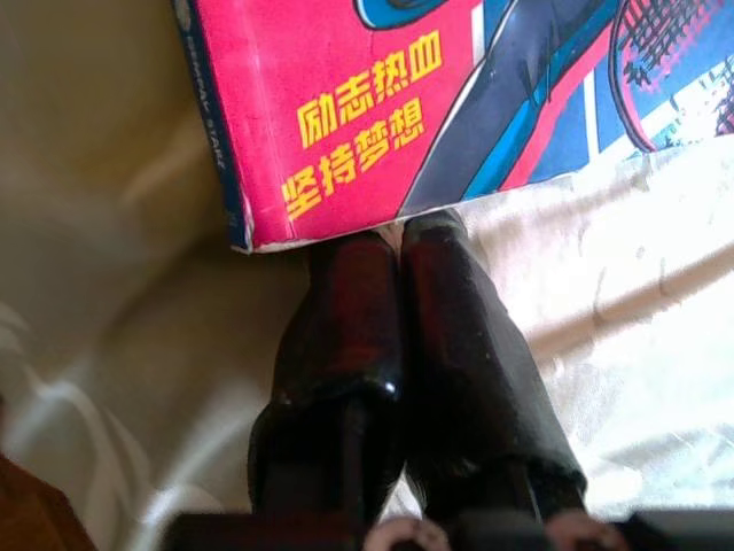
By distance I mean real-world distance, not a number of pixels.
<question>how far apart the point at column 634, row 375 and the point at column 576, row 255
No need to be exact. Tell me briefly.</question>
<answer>Estimated: 4 cm.</answer>
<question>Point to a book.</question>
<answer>column 458, row 103</answer>
